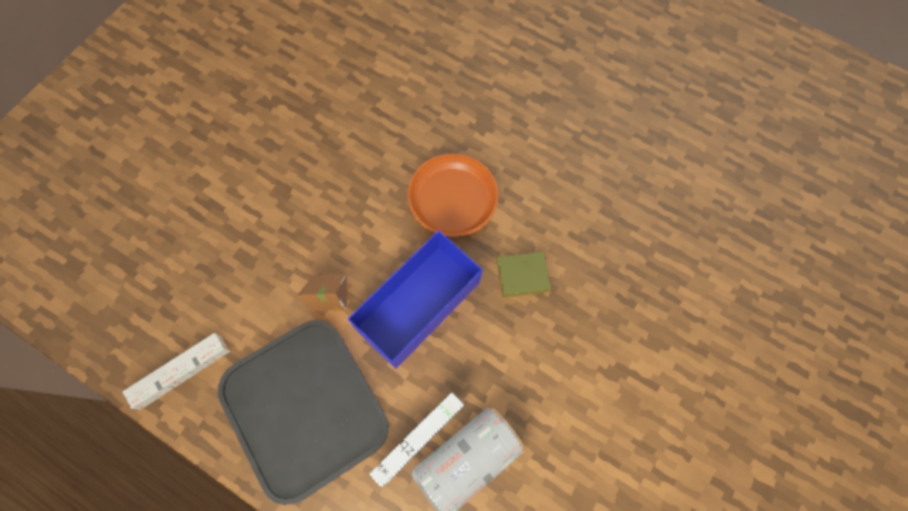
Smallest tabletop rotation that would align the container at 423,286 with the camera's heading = 40°
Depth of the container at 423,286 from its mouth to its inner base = 5.9 centimeters
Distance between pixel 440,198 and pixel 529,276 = 17.2 centimeters
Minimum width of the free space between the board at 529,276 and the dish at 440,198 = 4.6 centimeters
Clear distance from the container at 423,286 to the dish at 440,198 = 0.9 centimeters
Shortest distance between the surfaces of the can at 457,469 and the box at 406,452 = 1.1 centimeters
